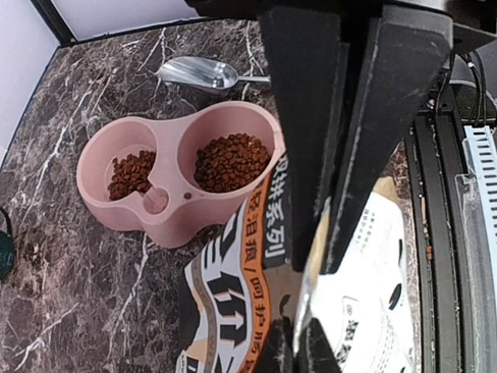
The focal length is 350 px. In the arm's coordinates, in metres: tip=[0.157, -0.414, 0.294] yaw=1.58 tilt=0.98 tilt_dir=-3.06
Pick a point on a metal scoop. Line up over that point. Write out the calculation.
Metal scoop: at (212, 76)
Where the gripper would land: (295, 330)
Offset right in the image ≈ -0.139 m
Offset up in the image ≈ 0.336 m
Image right, in the arm's axes = (cos(yaw), sin(yaw)) = (cos(1.58), sin(1.58)) = (-0.009, 1.000)
Image up, in the arm's axes = (-sin(yaw), cos(yaw)) = (-1.000, -0.009)
Move = offset right · image right + offset up · image up = -0.139 · (-0.009, 1.000) + 0.336 · (-1.000, -0.009) = (-0.335, -0.142) m
Target = tip + move = (0.157, -0.414) + (-0.335, -0.142) = (-0.178, -0.556) m
Length of the move = √((-0.335)² + (-0.142)²) = 0.364 m
Lined up already (within 0.02 m)? 0.364 ≥ 0.02, so no
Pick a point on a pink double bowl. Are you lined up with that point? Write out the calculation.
Pink double bowl: at (174, 209)
Where the gripper would land: (295, 330)
Offset right in the image ≈ -0.160 m
Offset up in the image ≈ 0.134 m
Image right, in the arm's axes = (cos(yaw), sin(yaw)) = (cos(1.58), sin(1.58)) = (-0.009, 1.000)
Image up, in the arm's axes = (-sin(yaw), cos(yaw)) = (-1.000, -0.009)
Move = offset right · image right + offset up · image up = -0.160 · (-0.009, 1.000) + 0.134 · (-1.000, -0.009) = (-0.133, -0.161) m
Target = tip + move = (0.157, -0.414) + (-0.133, -0.161) = (0.024, -0.575) m
Length of the move = √((-0.133)² + (-0.161)²) = 0.209 m
Lined up (within 0.02 m)? 0.209 ≥ 0.02, so no
